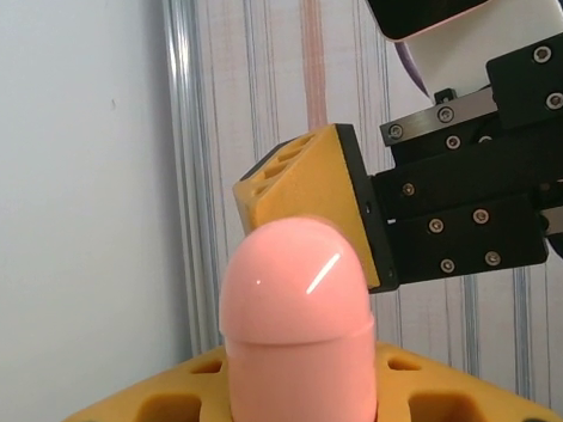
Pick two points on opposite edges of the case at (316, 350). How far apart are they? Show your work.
Actual size ≈ 2.0 cm
Edge pixels: (226, 354), (374, 348)
Apparent size = √((374 - 226)² + (354 - 348)²) = 148 px
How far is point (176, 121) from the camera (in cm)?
85.8
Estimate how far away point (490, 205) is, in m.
0.16
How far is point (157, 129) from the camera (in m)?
0.88
